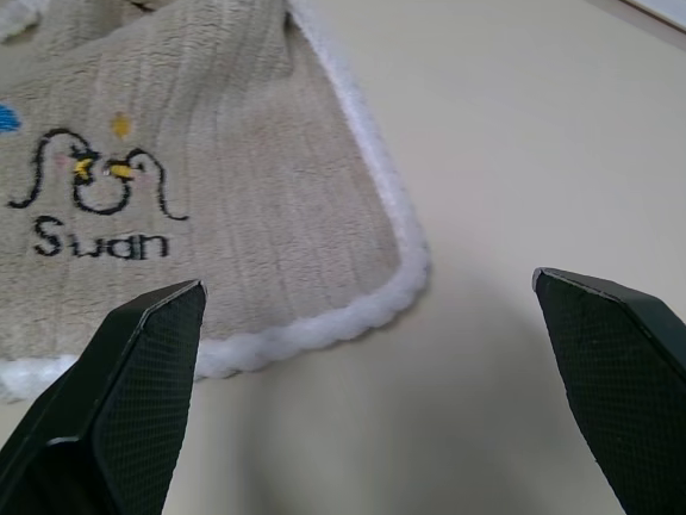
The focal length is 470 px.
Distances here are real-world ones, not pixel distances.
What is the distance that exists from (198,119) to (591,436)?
0.154m

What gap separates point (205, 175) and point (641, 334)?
0.133 metres

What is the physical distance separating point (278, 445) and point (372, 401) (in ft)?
0.090

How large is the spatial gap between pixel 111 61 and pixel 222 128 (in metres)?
0.042

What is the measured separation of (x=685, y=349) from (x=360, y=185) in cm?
11.9

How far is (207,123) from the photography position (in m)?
0.172

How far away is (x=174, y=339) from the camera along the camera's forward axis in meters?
0.082

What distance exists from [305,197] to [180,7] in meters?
0.080

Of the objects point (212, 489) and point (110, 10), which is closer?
point (212, 489)

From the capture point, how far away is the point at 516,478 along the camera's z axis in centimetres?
11.2

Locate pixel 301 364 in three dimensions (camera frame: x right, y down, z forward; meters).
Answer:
(-0.011, 0.029, 0.129)

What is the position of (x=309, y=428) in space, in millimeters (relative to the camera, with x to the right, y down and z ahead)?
(-9, 44, 120)

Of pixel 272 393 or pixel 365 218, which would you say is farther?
pixel 365 218

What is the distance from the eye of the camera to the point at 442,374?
0.132 metres

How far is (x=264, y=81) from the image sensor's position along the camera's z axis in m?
0.189

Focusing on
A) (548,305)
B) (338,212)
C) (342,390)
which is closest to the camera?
(548,305)

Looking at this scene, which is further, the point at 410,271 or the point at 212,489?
the point at 410,271

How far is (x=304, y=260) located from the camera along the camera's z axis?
14.7 cm

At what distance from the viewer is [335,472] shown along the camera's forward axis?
0.115 metres

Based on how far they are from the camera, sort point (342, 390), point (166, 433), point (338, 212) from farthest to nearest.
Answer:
point (338, 212)
point (342, 390)
point (166, 433)

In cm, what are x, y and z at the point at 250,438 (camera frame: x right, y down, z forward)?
(-2.3, 4.5, 11.5)

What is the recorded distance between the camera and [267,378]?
12.5 cm

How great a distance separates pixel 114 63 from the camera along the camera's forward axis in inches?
6.13
